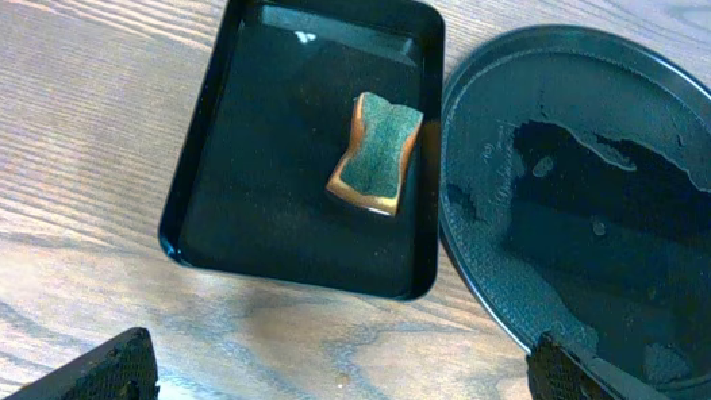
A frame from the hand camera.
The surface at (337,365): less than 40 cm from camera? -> yep
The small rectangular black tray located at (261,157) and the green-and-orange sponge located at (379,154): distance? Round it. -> 9 cm
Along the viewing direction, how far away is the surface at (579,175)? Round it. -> 41 cm
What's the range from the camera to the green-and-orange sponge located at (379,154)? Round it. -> 33 cm
